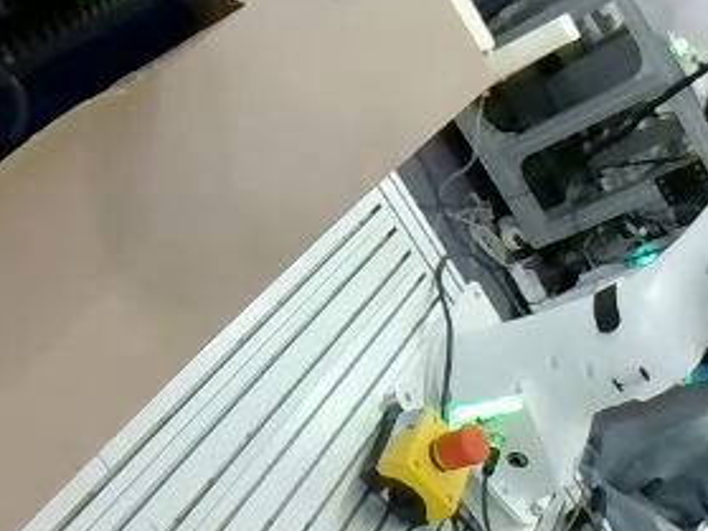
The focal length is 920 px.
Question: The spot at pixel (310,6) and the spot at pixel (211,245): which one is nearer to the camera?
Answer: The spot at pixel (211,245)

Question: The spot at pixel (201,191) and the spot at pixel (67,461): which one is nearer to the camera?
Answer: The spot at pixel (67,461)

Question: The spot at pixel (102,153) and the spot at pixel (475,179): which one is nearer to the camera?
Answer: The spot at pixel (102,153)

Question: What's the 3D distance the spot at pixel (125,189) to the spot at pixel (102,153)?
Answer: About 0.026 m

